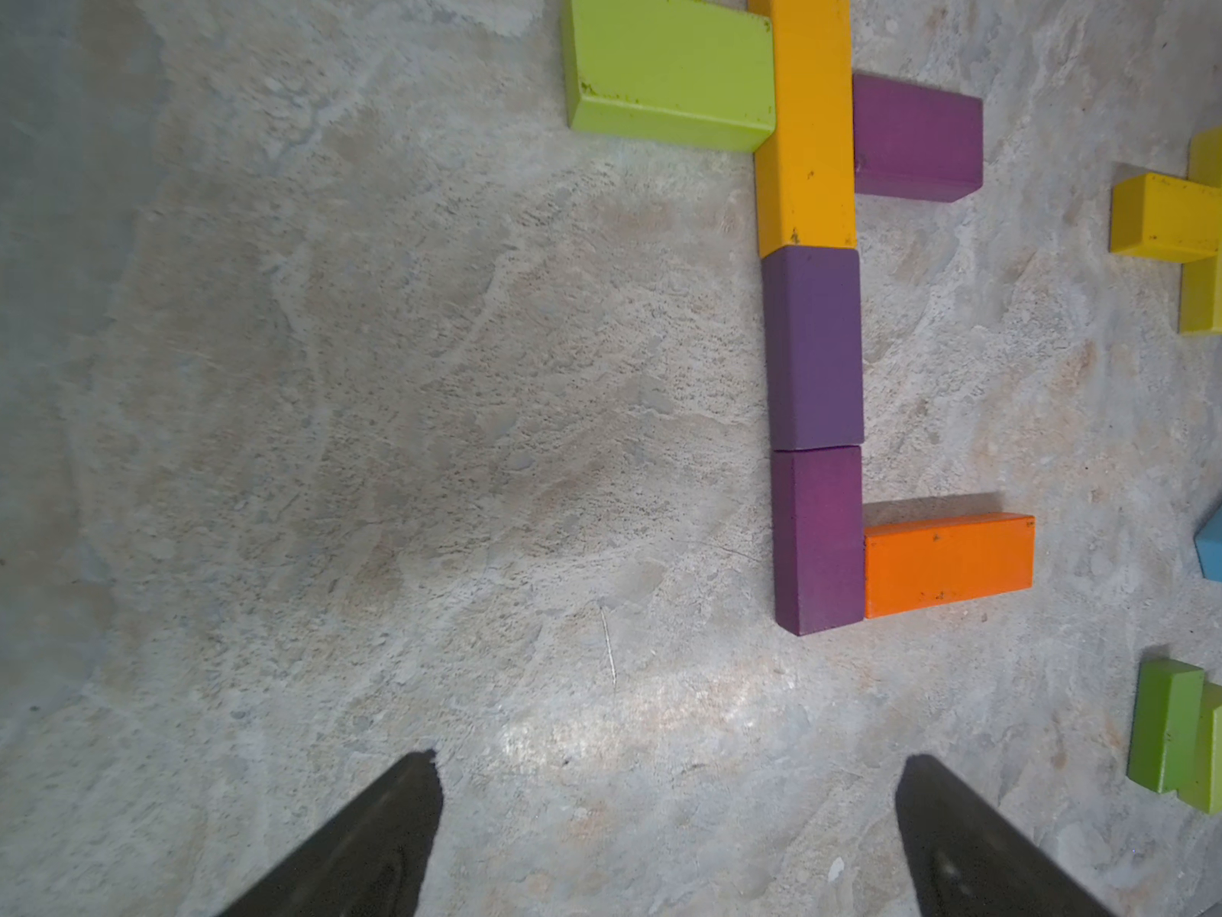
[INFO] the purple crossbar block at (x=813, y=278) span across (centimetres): 3.1
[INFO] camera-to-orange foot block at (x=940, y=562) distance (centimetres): 19.0
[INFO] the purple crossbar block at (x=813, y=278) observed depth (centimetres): 16.0
